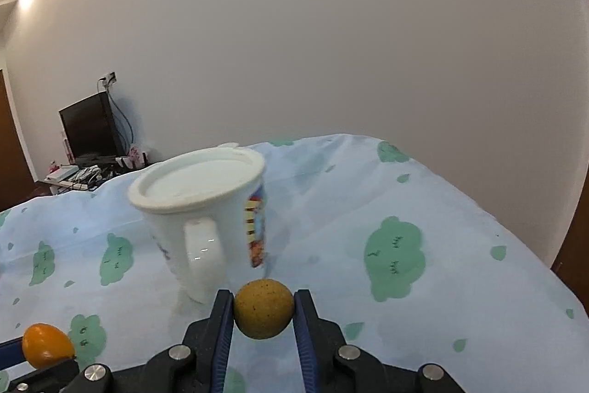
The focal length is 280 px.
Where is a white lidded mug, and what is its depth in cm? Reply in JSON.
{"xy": [207, 222], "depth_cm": 16.5}
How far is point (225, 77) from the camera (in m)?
1.161
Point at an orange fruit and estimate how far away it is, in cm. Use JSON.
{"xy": [46, 345], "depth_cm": 13.1}
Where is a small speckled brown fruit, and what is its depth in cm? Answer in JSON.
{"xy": [263, 309], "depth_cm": 10.9}
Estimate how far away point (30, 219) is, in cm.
30.2
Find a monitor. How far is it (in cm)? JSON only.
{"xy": [89, 129], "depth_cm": 162.5}
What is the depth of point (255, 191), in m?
0.181
